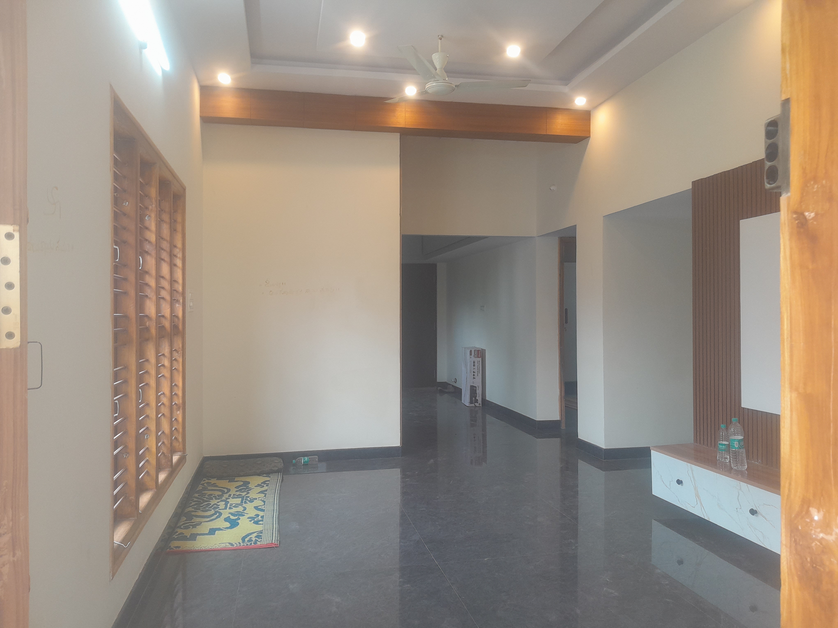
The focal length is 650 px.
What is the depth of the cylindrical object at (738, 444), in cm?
359.5
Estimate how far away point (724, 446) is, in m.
3.73
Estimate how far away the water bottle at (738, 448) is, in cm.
359.5
